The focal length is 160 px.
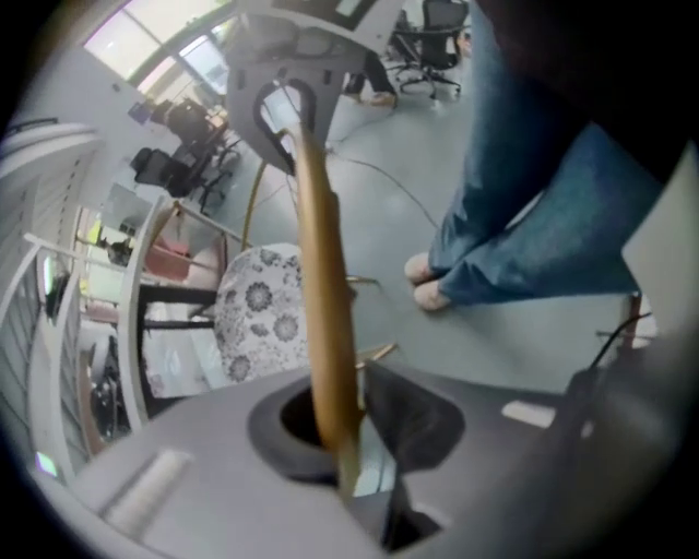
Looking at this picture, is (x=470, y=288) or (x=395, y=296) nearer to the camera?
(x=470, y=288)

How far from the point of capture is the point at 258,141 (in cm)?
10.5

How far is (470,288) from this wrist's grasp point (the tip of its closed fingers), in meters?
0.487

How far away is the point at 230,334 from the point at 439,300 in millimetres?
796

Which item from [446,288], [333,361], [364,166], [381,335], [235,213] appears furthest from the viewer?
[235,213]

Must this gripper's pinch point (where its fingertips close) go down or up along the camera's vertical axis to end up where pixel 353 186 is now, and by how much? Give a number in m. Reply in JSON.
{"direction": "up", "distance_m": 0.695}

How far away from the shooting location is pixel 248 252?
1.345ft

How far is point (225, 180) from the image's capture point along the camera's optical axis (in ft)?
5.447

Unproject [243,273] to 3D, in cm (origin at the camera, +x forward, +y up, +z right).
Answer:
(42.5, 2.1, -31.0)

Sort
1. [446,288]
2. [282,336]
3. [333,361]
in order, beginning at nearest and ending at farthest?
[333,361]
[282,336]
[446,288]

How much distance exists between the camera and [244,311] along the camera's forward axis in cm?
42.5

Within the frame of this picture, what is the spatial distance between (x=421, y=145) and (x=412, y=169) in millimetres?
274

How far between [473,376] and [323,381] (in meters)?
0.897

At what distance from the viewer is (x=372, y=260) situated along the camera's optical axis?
2.852 ft

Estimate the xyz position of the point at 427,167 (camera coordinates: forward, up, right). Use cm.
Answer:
(89.8, 74.7, 50.6)

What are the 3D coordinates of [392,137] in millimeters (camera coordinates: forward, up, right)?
(1026, 1131, 329)

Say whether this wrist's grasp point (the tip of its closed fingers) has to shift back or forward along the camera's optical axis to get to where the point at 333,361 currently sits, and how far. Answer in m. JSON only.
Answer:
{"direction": "back", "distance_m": 0.047}

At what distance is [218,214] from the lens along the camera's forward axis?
1492 mm

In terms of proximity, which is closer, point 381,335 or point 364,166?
point 381,335

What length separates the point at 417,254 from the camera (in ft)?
2.670

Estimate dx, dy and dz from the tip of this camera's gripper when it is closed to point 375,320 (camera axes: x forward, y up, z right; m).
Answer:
(0.690, -0.144, 0.114)

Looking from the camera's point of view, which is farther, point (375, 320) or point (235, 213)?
point (235, 213)

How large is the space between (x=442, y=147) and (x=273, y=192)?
4.550 feet

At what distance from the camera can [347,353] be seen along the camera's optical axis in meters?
0.065

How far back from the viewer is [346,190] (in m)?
1.027

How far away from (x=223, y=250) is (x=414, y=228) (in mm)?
954

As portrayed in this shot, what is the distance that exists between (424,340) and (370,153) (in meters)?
1.293
